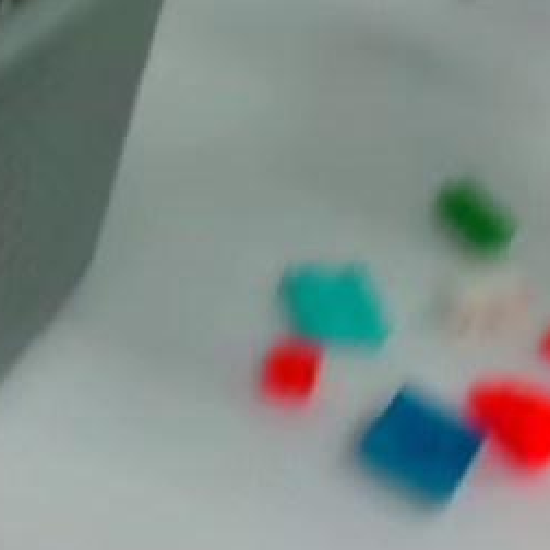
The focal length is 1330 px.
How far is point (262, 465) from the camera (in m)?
0.408
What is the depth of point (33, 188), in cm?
34.1
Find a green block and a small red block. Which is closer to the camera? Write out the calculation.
Green block: at (472, 214), depth ≈ 51.5 cm
Small red block: at (293, 363), depth ≈ 42.8 cm
Depths: 42.8 < 51.5
Closer: small red block
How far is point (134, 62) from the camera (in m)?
0.379
